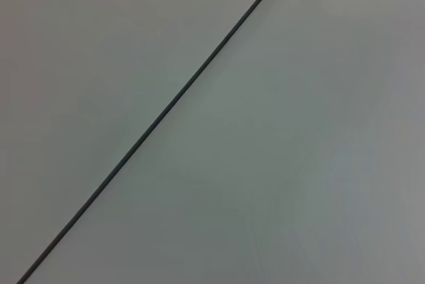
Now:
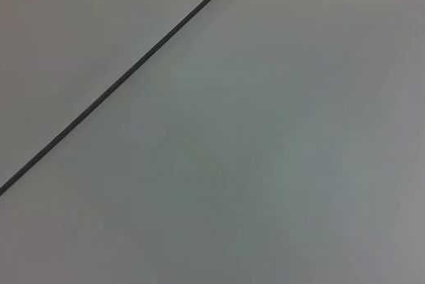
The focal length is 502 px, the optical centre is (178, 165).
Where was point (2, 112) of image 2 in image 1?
[28, 191]
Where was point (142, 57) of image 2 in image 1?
[154, 122]
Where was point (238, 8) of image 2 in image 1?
[240, 63]
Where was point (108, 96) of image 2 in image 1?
[126, 163]
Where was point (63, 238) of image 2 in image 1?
out of view
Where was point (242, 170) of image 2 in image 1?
[262, 219]
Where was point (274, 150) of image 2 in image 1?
[291, 195]
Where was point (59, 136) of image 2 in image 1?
[83, 207]
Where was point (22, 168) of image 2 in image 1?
[51, 243]
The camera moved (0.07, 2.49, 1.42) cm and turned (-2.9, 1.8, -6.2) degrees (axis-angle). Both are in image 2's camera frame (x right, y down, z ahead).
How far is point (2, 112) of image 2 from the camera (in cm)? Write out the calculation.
Same point in image 1: (28, 191)
Lens distortion: small
With the camera's turn undone = (28, 191) rotated by (2.9, -1.8, 6.2) degrees = (10, 148)
Parallax in y = 148 - 112 = 36 px
Pixels from centre = 148 - 165 = -17 px
Depth = (focal length * move down - pixels from centre * move ahead) / parallax = (502 * 2.49 - (-17) * 1.42) / 36 = (1249.98 - (-24.14)) / 36 = 1274.12 / 36 = 35.4 cm
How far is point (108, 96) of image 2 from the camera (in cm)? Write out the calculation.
Same point in image 1: (126, 163)
Lens distortion: small
With the camera's turn undone = (126, 163) rotated by (2.9, -1.8, 6.2) degrees = (112, 131)
Parallax in y = 131 - 96 = 35 px
Pixels from centre = 131 - 165 = -34 px
Depth = (focal length * move down - pixels from centre * move ahead) / parallax = (502 * 2.49 - (-34) * 1.42) / 35 = (1249.98 - (-48.28)) / 35 = 1298.26 / 35 = 37.1 cm
